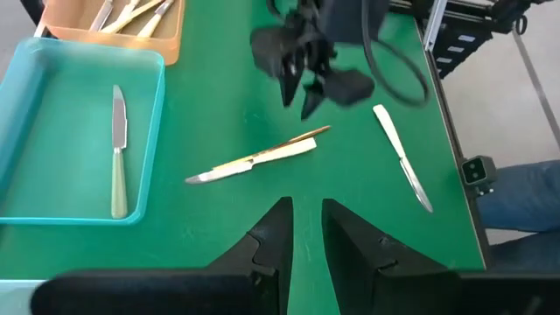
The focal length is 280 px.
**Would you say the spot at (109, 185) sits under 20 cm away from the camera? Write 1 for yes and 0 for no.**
0

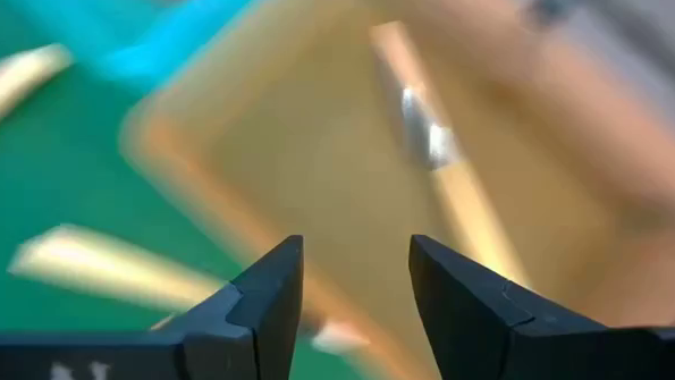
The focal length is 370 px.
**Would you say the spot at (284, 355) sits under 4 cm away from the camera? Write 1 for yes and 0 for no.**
0

